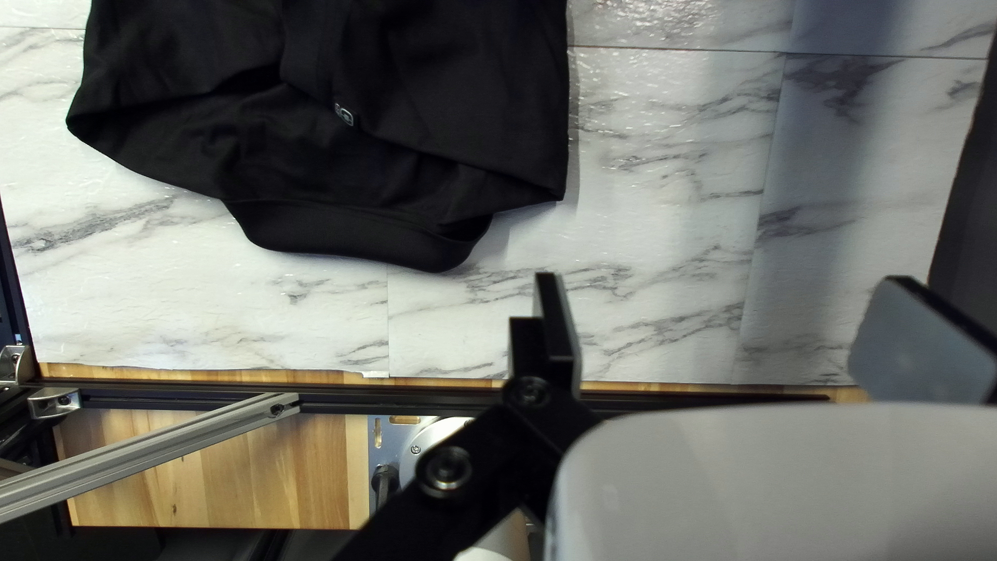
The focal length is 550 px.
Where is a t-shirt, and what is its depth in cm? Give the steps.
Position in the image: (415, 114)
Opposite edges: (76, 136), (568, 136)
Size in the image = 568 - 76 = 492 px
Actual size ~ 36.1 cm
Depth = focal length * actual size / size in the image = 550 * 36.1 / 492 = 40.4 cm
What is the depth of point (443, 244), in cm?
42.0
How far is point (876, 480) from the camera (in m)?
0.07
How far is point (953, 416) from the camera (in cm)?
7.6
